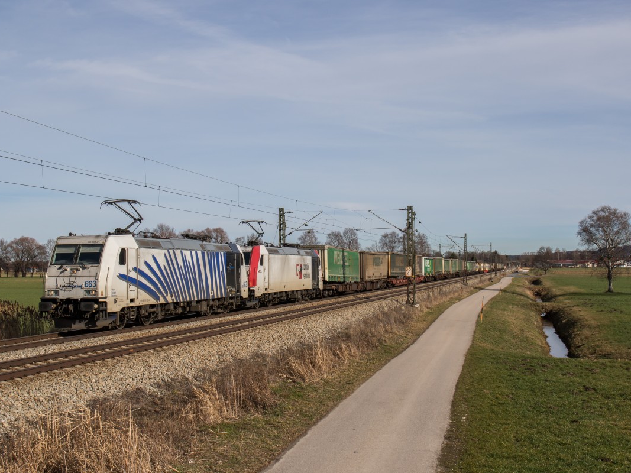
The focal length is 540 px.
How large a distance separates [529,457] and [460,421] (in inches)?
73.2

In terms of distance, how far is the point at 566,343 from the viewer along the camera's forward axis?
30.7 metres

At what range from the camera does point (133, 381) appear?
13126 millimetres

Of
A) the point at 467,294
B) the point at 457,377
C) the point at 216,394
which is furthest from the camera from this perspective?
the point at 467,294

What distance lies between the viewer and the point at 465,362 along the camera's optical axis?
53.2 feet

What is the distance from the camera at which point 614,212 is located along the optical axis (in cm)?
5722

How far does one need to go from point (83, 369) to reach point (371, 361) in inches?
312

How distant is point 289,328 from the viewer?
22314mm

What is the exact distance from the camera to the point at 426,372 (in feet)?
47.1

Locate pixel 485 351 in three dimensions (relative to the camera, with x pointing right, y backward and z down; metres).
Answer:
(5.84, -18.58, 3.95)

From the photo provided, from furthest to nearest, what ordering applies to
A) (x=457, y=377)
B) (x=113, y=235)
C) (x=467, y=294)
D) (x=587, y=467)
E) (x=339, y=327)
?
(x=467, y=294), (x=339, y=327), (x=113, y=235), (x=457, y=377), (x=587, y=467)

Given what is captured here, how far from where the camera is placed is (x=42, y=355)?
48.0 ft

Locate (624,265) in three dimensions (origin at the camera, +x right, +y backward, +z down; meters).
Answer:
(34.11, -59.95, 3.18)

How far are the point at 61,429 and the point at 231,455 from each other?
8.66 ft

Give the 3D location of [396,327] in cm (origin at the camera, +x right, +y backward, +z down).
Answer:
(347, -2317, 390)

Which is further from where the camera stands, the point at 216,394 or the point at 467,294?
the point at 467,294

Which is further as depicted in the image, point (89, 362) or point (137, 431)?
point (89, 362)

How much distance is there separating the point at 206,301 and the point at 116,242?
747 centimetres

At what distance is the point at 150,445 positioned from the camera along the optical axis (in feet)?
24.3

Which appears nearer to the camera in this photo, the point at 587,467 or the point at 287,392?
the point at 587,467

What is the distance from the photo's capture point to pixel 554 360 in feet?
58.3

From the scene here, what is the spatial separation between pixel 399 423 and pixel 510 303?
40.4 meters

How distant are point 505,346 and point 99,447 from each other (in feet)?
62.4
